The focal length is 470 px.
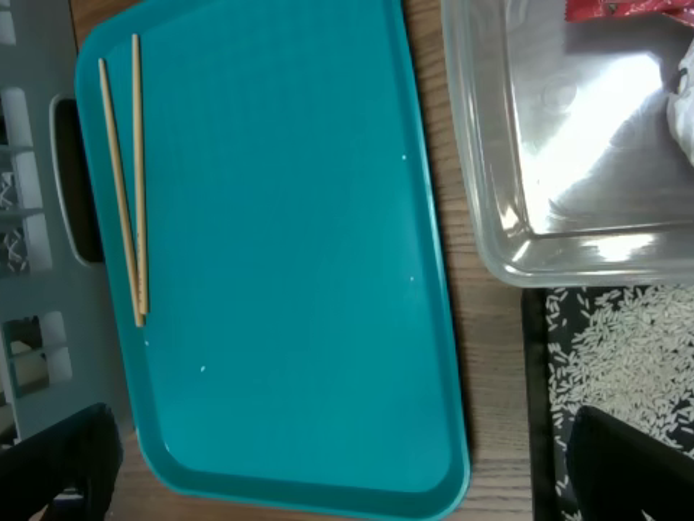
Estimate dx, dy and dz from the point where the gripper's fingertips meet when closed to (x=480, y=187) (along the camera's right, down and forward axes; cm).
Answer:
(5.6, -6.5, 9.9)

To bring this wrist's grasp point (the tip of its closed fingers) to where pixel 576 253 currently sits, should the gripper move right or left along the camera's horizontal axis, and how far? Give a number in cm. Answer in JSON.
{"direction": "right", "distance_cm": 12.9}

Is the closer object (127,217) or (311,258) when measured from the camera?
(311,258)

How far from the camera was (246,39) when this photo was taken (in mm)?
347

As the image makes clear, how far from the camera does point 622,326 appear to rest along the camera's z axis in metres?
0.262

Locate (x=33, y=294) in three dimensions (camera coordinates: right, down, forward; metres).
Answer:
(-0.255, 0.028, 0.377)

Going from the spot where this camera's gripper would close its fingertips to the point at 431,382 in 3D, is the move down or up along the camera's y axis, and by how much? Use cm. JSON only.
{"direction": "down", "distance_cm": 4.8}

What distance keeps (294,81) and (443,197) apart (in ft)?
0.449

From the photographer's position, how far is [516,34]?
270 mm

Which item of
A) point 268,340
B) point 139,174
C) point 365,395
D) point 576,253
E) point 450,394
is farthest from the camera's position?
point 139,174

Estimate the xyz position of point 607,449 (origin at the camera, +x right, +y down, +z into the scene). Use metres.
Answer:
(0.045, 0.033, 0.082)

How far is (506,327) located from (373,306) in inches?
3.49

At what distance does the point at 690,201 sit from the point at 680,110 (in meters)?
0.054

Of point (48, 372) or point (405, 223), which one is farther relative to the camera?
point (48, 372)

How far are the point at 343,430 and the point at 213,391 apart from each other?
12.3cm

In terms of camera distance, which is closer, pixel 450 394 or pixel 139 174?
pixel 450 394

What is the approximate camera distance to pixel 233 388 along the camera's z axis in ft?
1.277

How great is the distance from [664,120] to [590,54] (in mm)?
53

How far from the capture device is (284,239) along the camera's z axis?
353 millimetres

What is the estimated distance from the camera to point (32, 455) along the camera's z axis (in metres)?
0.070

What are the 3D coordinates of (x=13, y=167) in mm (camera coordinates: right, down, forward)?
(-274, -77, 379)

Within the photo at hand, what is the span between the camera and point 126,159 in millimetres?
409

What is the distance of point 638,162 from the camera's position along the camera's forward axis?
25.3 cm

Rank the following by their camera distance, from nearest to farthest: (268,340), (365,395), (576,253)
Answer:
(576,253) → (365,395) → (268,340)

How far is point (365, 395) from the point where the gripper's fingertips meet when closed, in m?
0.251

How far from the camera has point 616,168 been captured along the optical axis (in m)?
0.257

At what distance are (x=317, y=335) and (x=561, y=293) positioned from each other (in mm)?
169
